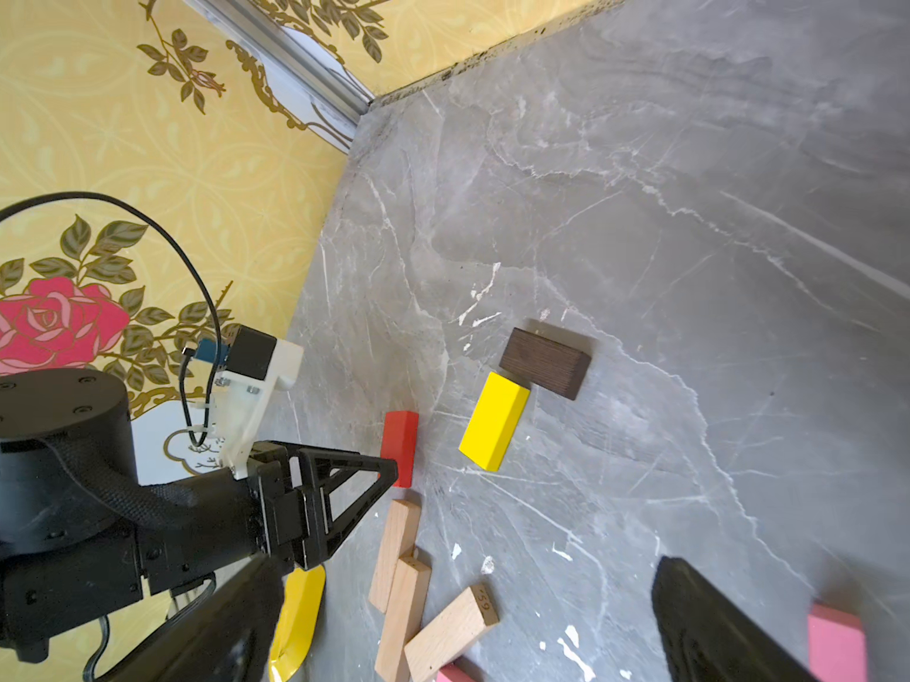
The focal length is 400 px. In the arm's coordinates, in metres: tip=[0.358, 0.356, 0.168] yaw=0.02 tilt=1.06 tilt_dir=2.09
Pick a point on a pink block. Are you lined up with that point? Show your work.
Pink block: at (839, 652)
Going straight down, the gripper lands at: (660, 559)
Gap right in the image ≈ 0.062 m
Gap up in the image ≈ -0.025 m
Image right, in the arm's axes = (cos(yaw), sin(yaw)) = (cos(0.02), sin(0.02)) = (1.000, 0.020)
Image up, in the arm's axes = (-sin(yaw), cos(yaw)) = (-0.020, 1.000)
Move = gap right × image right + gap up × image up = 0.062 × (1.000, 0.020) + (-0.025) × (-0.020, 1.000) = (0.062, -0.024) m
Goal = tip + move = (0.358, 0.356) + (0.062, -0.024) = (0.420, 0.332) m
Distance to move = √(0.062² + (-0.024)²) = 0.066 m
Lined up (within 0.02 m)? 0.066 ≥ 0.02, so no
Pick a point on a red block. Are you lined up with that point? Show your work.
Red block: at (401, 423)
Going straight down, the gripper lands at: (660, 559)
Gap right in the image ≈ -0.187 m
Gap up in the image ≈ 0.092 m
Image right, in the arm's axes = (cos(yaw), sin(yaw)) = (cos(0.02), sin(0.02)) = (1.000, 0.020)
Image up, in the arm's axes = (-sin(yaw), cos(yaw)) = (-0.020, 1.000)
Move = gap right × image right + gap up × image up = -0.187 × (1.000, 0.020) + 0.092 × (-0.020, 1.000) = (-0.189, 0.088) m
Goal = tip + move = (0.358, 0.356) + (-0.189, 0.088) = (0.169, 0.444) m
Distance to move = √((-0.189)² + 0.088²) = 0.208 m
Lined up (within 0.02 m)? 0.208 ≥ 0.02, so no
